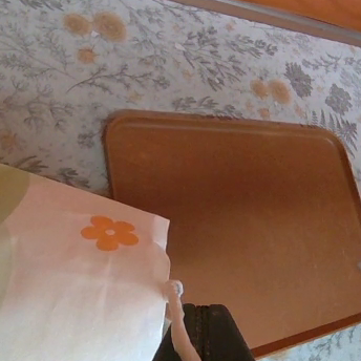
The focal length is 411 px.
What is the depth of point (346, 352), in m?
0.504
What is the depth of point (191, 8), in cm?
55.8
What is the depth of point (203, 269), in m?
0.428
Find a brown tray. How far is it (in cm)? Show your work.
Location: (246, 225)
Edges: (211, 118), (282, 348)
Apparent size = √((282 - 211)² + (348 - 118)²) = 241 px
Real size ≈ 27.8 cm
Distance = focal length · real size / apparent size = 411 · 27.8 / 241 = 47.4 cm
